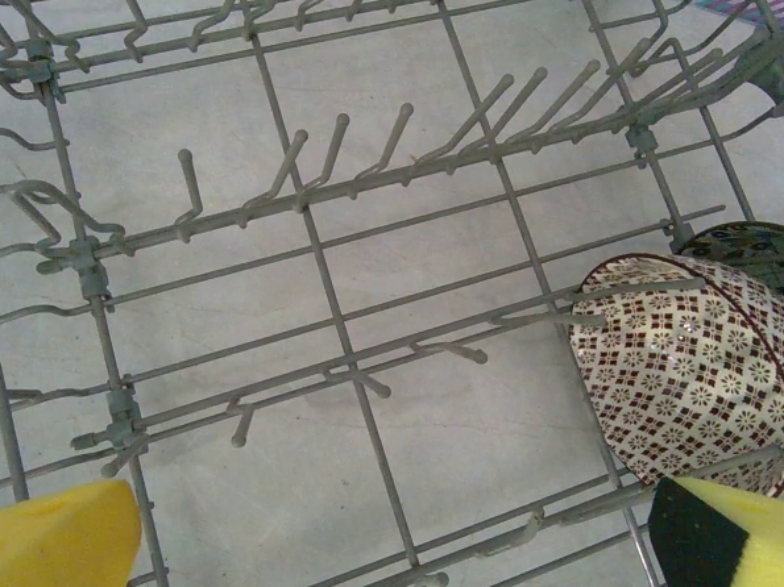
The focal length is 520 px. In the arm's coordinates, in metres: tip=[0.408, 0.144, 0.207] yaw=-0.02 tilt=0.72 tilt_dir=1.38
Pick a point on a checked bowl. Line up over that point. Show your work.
Checked bowl: at (684, 377)
Spot straight below the gripper: (343, 466)
Gap right in the image ≈ 0.176 m
Gap up in the image ≈ 0.044 m
Image right, in the arm's axes = (cos(yaw), sin(yaw)) = (cos(-0.02), sin(-0.02)) = (1.000, -0.020)
Image up, in the arm's axes = (-sin(yaw), cos(yaw)) = (0.020, 1.000)
Move = gap right × image right + gap up × image up = 0.176 × (1.000, -0.020) + 0.044 × (0.020, 1.000) = (0.177, 0.040) m
Target = tip + move = (0.408, 0.144) + (0.177, 0.040) = (0.585, 0.184) m
Distance to move = √(0.177² + 0.040²) = 0.181 m
Lined up to begin with (within 0.02 m)? 0.181 ≥ 0.02, so no
